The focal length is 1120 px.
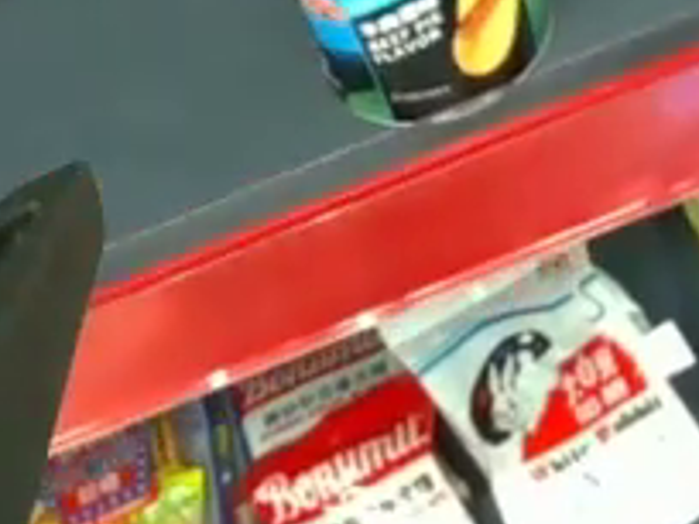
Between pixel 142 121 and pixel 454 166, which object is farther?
pixel 142 121

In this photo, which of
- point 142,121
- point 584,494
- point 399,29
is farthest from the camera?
point 584,494

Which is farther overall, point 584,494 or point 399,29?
point 584,494

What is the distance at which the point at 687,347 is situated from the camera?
657mm

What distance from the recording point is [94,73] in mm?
362

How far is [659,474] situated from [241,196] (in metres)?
0.40

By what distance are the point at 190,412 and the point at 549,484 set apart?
0.805ft

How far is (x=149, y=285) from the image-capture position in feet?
1.02

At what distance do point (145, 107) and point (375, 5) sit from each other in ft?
0.33

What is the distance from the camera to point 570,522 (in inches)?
24.63

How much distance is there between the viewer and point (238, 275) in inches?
12.19

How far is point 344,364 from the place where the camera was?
73.3 cm

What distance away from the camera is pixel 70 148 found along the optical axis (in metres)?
0.34

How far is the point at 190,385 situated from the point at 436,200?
88 mm

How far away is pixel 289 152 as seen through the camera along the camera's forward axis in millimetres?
312

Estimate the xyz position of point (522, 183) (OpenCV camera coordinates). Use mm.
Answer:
(47, -21, 301)

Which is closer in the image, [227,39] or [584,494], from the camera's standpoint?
[227,39]

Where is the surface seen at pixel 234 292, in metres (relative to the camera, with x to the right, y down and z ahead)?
(-0.030, 0.009, 0.312)

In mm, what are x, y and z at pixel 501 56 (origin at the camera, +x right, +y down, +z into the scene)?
(40, -53, 289)

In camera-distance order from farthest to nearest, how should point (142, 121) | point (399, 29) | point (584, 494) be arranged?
1. point (584, 494)
2. point (142, 121)
3. point (399, 29)

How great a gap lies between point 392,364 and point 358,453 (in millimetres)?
71

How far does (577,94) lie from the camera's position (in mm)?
295

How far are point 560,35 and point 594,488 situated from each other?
386mm
